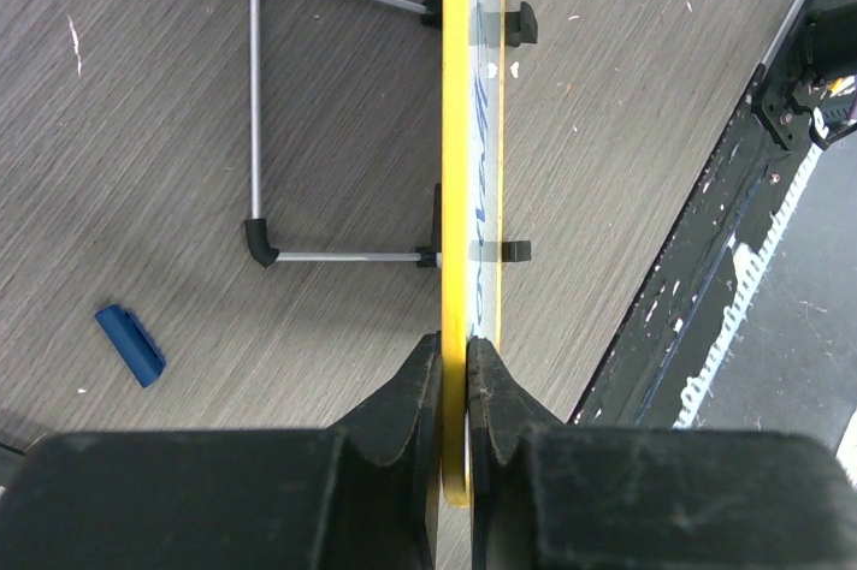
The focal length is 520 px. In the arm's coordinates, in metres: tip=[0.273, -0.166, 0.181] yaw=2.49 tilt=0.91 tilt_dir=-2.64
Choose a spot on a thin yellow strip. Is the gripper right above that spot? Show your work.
Thin yellow strip: at (455, 196)
Spot straight below the gripper: (319, 297)
Gap right in the image ≈ -0.013 m, after correcting for the viewing angle (in raw pixels, the point is right of the landing spot)
Gap up in the image ≈ 0.039 m
Image right, in the arm's axes = (cos(yaw), sin(yaw)) = (cos(2.49), sin(2.49)) = (-0.795, 0.606)
Image up, in the arm's axes = (-sin(yaw), cos(yaw)) = (-0.606, -0.795)
Move = gap right × image right + gap up × image up = -0.013 × (-0.795, 0.606) + 0.039 × (-0.606, -0.795) = (-0.013, -0.039) m
Goal = tip + move = (0.273, -0.166) + (-0.013, -0.039) = (0.260, -0.205) m
Distance to move = √((-0.013)² + (-0.039)²) = 0.041 m
Lined up (within 0.02 m)? 0.041 ≥ 0.02, so no
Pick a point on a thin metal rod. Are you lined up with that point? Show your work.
Thin metal rod: at (253, 94)
Spot straight below the gripper: (319, 297)
Gap right in the image ≈ -0.035 m
Gap up in the image ≈ 0.108 m
Image right, in the arm's axes = (cos(yaw), sin(yaw)) = (cos(2.49), sin(2.49)) = (-0.795, 0.606)
Image up, in the arm's axes = (-sin(yaw), cos(yaw)) = (-0.606, -0.795)
Move = gap right × image right + gap up × image up = -0.035 × (-0.795, 0.606) + 0.108 × (-0.606, -0.795) = (-0.038, -0.107) m
Goal = tip + move = (0.273, -0.166) + (-0.038, -0.107) = (0.235, -0.273) m
Distance to move = √((-0.038)² + (-0.107)²) = 0.114 m
Lined up (within 0.02 m)? 0.114 ≥ 0.02, so no
